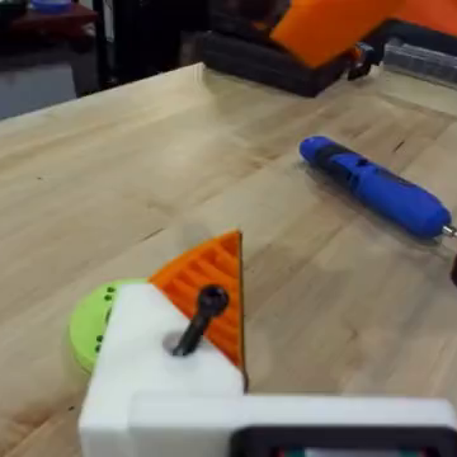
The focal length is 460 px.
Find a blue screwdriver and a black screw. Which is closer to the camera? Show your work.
Blue screwdriver: at (391, 196), depth ≈ 49.4 cm
Black screw: at (191, 337), depth ≈ 15.6 cm
Compare the depths: 15.6 < 49.4
Answer: black screw
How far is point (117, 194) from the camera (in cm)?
50.6
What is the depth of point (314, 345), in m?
0.365
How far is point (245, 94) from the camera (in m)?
0.780
